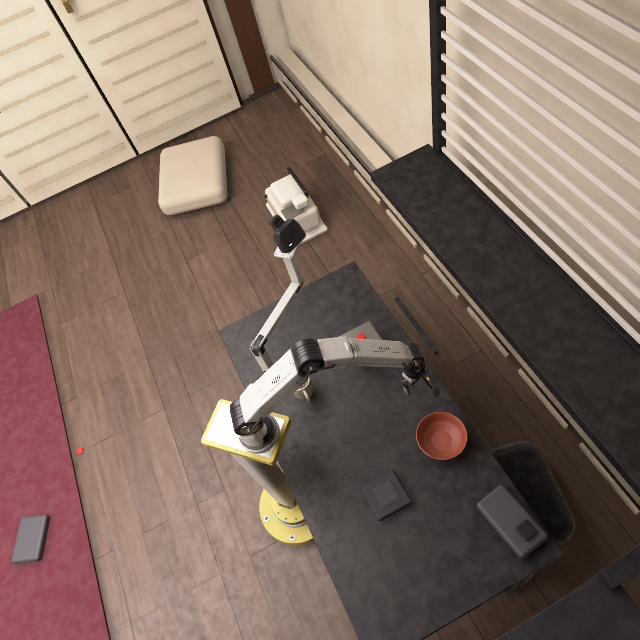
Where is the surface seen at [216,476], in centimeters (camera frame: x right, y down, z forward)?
(-52.5, 79.3, 280.5)

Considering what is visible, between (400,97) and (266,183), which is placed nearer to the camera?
(400,97)

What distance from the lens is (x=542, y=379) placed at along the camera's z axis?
6.162 feet

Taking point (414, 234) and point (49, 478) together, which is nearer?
point (49, 478)

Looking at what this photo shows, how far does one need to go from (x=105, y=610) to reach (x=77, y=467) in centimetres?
76.2

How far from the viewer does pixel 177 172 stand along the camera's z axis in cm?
390.9

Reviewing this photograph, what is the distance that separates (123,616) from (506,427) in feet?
6.509

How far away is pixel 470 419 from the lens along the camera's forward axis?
271.5cm

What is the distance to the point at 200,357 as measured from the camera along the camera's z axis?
10.553 feet

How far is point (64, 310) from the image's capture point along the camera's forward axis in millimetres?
3621

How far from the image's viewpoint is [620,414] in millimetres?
1737

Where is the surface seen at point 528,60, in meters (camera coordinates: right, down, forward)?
(0.704, -0.877, 1.870)

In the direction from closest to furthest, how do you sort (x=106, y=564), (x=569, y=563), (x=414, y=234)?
1. (x=569, y=563)
2. (x=106, y=564)
3. (x=414, y=234)

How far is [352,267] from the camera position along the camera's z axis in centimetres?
240.5

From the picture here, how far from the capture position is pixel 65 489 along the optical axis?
2901 mm

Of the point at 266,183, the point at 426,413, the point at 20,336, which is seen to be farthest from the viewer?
the point at 266,183

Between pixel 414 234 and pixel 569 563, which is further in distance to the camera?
pixel 414 234

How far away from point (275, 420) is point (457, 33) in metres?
1.653

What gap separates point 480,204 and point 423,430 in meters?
0.991

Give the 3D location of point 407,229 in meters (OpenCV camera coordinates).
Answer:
(0.544, -0.562, 3.439)

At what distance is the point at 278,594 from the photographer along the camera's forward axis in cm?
245.4

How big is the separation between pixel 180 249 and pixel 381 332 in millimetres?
1994

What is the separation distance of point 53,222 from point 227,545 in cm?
280.8
